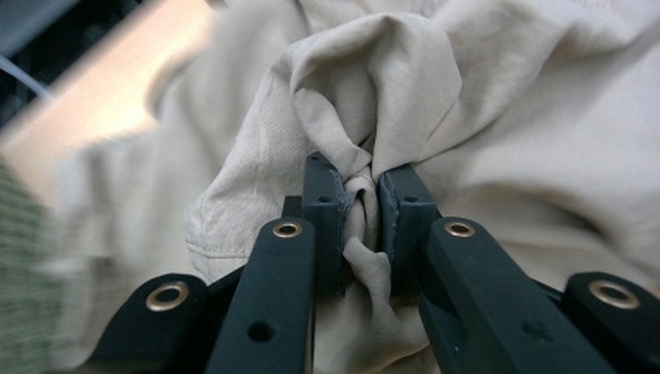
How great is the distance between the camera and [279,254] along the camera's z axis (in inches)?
2.74

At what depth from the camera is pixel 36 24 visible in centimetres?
143.3

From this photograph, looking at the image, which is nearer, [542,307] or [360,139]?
[542,307]

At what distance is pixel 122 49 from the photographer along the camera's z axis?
35.4cm

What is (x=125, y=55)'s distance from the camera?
0.346 meters

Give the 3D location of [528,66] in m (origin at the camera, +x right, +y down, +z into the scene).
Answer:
(0.068, -0.041, 0.113)

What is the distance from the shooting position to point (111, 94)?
317mm

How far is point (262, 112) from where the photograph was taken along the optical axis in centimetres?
11.6

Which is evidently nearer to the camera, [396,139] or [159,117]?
[396,139]

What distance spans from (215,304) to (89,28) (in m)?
2.180

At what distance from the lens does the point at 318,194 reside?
8.8 centimetres

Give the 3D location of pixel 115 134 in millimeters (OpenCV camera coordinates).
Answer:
(-180, -44, 283)

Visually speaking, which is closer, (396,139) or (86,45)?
(396,139)

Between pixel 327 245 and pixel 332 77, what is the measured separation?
57 millimetres

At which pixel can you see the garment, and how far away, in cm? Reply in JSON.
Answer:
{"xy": [361, 206], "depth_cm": 10.3}

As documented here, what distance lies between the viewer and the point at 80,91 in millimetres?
333

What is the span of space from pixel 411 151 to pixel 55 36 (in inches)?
82.98

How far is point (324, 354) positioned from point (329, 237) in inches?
1.56
